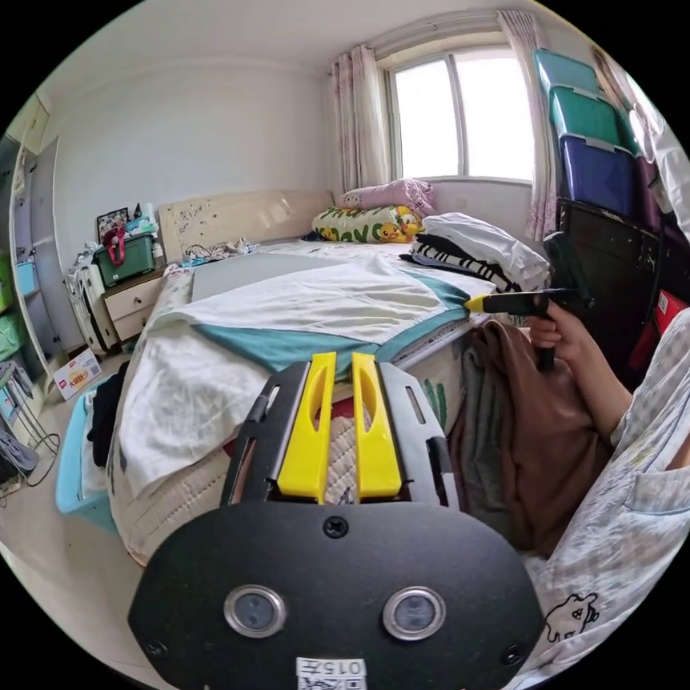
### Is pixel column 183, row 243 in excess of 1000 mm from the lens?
Yes

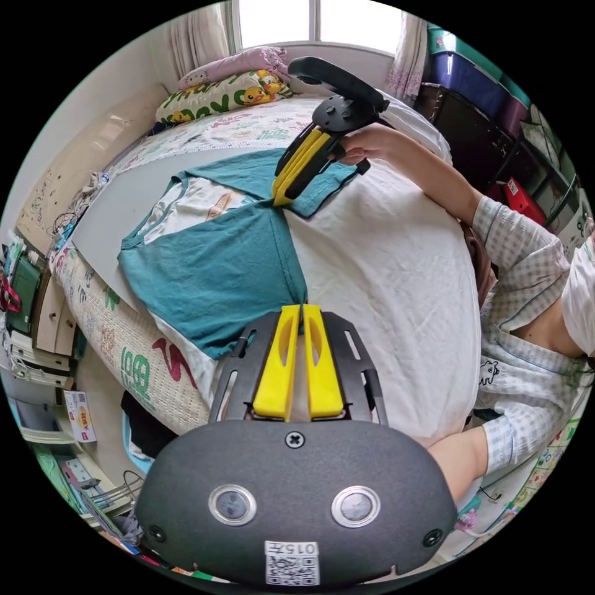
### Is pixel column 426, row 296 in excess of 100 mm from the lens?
Yes

